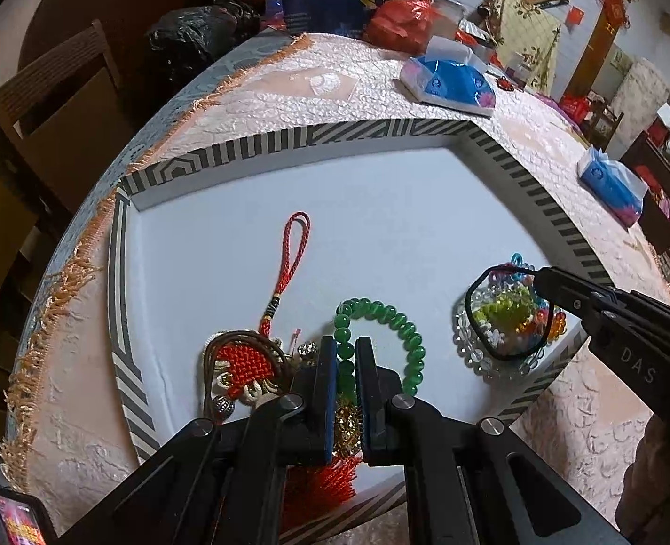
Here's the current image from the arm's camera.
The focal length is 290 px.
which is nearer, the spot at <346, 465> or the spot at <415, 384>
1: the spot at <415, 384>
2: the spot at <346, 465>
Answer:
2
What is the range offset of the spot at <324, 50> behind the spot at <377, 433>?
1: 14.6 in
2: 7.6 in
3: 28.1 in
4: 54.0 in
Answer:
1
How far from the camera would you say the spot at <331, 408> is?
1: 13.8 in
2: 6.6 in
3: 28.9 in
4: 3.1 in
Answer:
4
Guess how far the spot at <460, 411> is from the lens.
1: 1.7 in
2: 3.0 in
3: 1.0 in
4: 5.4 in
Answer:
4
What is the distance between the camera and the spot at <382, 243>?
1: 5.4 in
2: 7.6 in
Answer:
2
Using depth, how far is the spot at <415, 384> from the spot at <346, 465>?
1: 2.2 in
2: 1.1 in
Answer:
1
